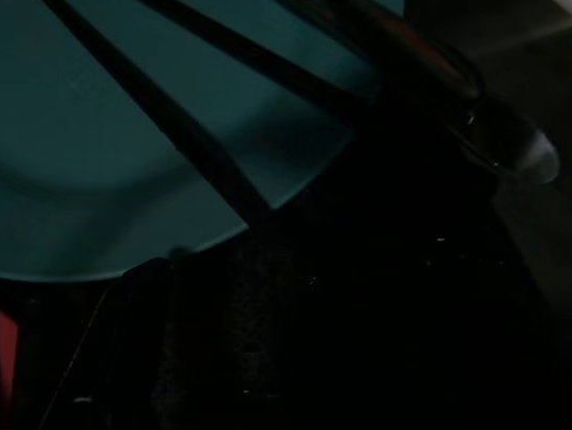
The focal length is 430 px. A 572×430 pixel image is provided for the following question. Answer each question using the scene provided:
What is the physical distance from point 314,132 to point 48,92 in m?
0.107

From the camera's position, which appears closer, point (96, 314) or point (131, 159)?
point (96, 314)

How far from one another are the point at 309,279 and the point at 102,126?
0.092 metres

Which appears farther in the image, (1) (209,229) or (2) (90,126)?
(2) (90,126)

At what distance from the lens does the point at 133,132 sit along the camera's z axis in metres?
0.151

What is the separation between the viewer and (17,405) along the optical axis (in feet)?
0.333

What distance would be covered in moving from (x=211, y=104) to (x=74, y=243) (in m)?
0.064

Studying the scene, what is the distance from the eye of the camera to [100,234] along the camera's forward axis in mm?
136

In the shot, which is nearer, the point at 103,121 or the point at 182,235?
the point at 182,235

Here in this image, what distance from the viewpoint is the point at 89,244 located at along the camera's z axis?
0.440 feet

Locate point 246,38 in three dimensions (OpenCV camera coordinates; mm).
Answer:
(-14, -62, 153)

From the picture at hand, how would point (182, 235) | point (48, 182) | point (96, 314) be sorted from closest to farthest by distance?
point (96, 314)
point (182, 235)
point (48, 182)

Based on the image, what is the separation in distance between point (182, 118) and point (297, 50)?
0.149 ft

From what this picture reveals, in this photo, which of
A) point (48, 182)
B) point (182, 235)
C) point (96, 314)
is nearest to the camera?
point (96, 314)

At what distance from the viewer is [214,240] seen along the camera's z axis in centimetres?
10.7

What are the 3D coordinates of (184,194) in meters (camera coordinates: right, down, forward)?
(-0.031, -0.006, 0.129)

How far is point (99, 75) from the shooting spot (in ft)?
0.521

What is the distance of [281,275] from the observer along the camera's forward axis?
0.418 feet

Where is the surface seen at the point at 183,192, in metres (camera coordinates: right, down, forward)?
(-0.031, -0.007, 0.130)

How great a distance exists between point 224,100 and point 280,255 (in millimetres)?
59

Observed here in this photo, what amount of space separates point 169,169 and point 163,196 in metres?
0.011

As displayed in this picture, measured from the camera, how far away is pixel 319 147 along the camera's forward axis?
12.8 centimetres

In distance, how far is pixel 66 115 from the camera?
6.19 inches
